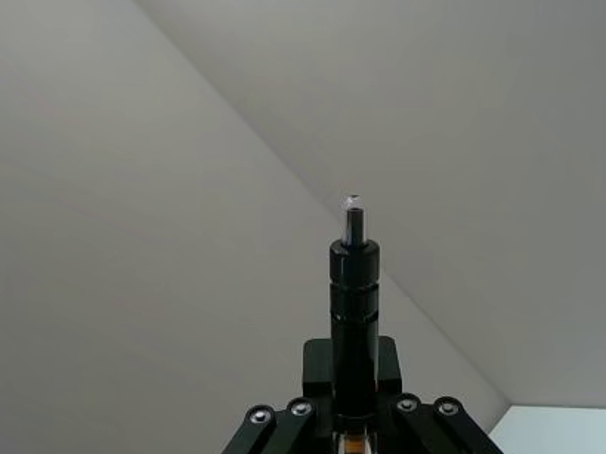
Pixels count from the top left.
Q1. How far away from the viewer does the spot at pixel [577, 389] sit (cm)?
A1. The depth is 62.8 cm.

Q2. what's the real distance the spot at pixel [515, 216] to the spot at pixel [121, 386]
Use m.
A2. The distance is about 0.450 m.

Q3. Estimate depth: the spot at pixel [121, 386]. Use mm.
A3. Close to 657 mm.

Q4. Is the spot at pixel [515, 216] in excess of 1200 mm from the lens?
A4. No.

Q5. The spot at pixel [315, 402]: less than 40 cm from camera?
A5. Yes.

